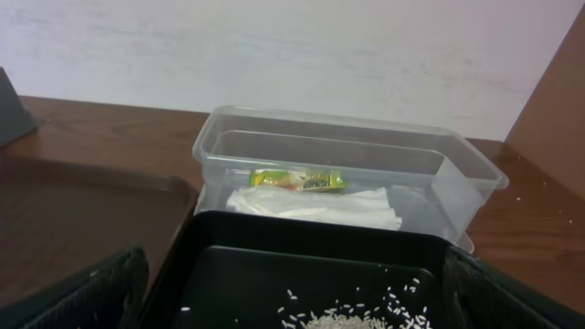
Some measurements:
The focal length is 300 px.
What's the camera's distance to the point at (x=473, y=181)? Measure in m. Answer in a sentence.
I'd say 0.297 m.
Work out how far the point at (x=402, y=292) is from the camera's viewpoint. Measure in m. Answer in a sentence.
I'd estimate 0.286 m.
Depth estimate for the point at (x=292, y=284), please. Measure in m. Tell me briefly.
Approximately 0.281 m.
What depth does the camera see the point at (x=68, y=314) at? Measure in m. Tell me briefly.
Approximately 0.066 m.
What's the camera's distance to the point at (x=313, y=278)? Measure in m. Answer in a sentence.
The point at (x=313, y=278) sits about 0.289 m away.
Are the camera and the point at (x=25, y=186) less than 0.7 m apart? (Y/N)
Y
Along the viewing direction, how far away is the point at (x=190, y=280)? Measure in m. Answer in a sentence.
That's 0.271 m.
